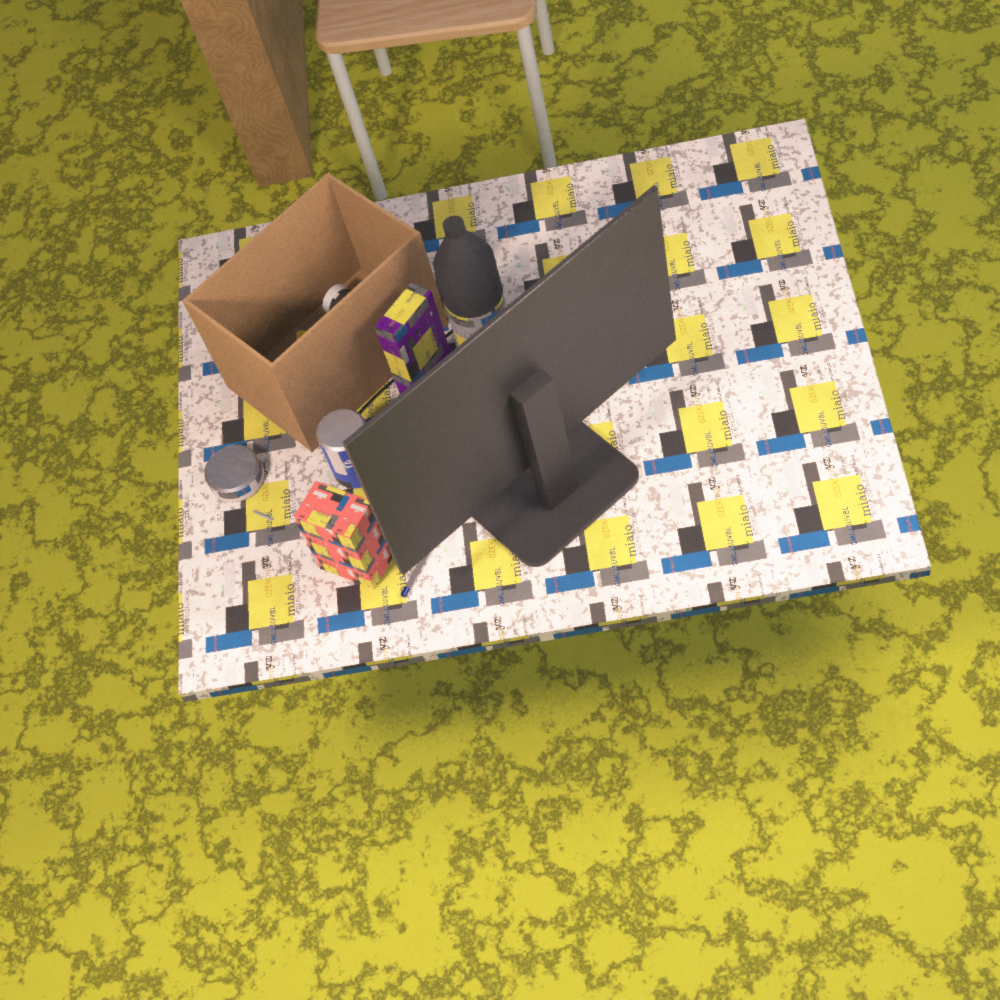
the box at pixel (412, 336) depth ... 2.40 metres
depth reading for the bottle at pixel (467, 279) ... 2.33 metres
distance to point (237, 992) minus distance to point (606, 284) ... 0.60 metres
